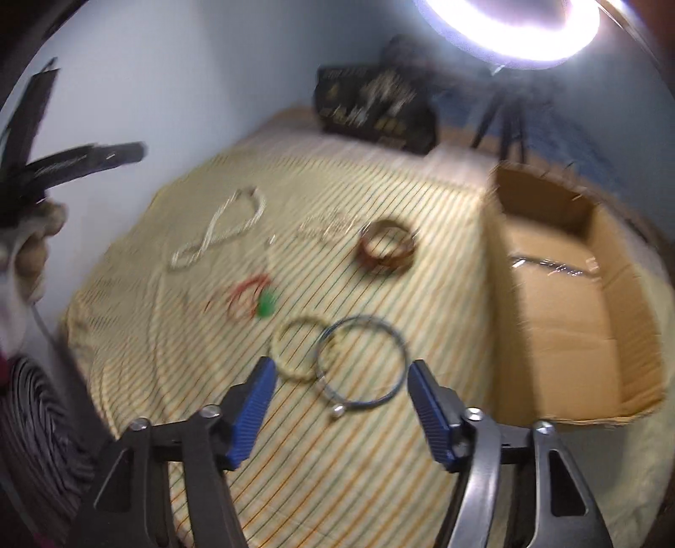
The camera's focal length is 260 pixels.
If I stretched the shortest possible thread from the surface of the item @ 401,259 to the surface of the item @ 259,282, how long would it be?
0.086 m

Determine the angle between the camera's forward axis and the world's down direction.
39 deg

